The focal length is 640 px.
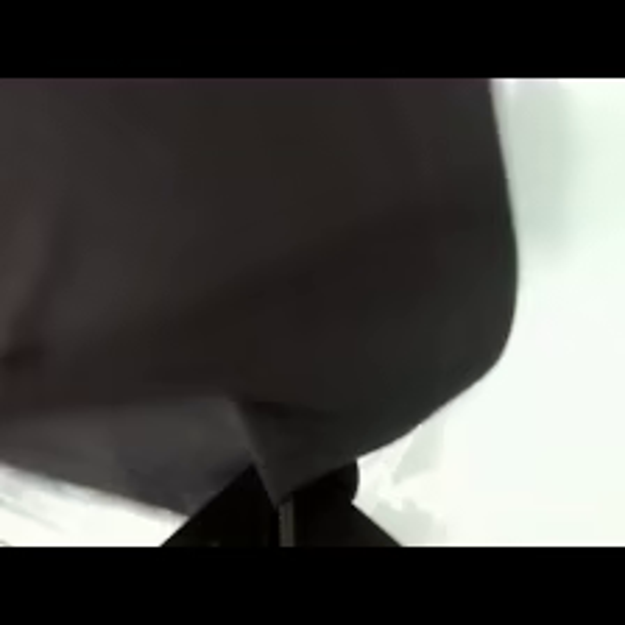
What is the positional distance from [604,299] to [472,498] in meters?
0.094

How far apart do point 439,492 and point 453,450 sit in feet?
0.076

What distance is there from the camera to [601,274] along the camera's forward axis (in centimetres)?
16.2

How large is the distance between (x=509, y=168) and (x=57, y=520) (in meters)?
0.471

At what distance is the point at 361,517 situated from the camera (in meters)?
0.145

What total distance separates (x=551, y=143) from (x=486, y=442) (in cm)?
10.2

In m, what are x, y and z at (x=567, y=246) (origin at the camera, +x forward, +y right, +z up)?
(0.164, 0.076, 0.026)

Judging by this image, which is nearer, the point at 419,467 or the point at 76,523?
the point at 419,467

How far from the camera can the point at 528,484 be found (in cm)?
21.2

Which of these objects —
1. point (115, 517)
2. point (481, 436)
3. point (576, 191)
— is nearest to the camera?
point (576, 191)

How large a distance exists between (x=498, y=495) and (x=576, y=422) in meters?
0.045

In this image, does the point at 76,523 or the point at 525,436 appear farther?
the point at 76,523

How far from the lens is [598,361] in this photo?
0.176 m

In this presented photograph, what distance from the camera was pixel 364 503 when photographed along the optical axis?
26.7 centimetres

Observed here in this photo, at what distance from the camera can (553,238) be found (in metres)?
0.165

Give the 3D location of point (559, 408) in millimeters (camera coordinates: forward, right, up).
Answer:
(191, 86, -18)

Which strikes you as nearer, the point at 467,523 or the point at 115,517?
the point at 467,523

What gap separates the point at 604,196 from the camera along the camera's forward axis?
0.152m

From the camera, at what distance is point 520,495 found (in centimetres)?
21.7

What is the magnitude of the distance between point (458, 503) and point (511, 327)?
7.9 centimetres

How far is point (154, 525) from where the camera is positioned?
414 mm

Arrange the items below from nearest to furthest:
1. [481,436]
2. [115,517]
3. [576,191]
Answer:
[576,191] < [481,436] < [115,517]

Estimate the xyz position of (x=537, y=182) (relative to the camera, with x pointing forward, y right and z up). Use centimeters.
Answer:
(15.9, 6.6, 4.1)
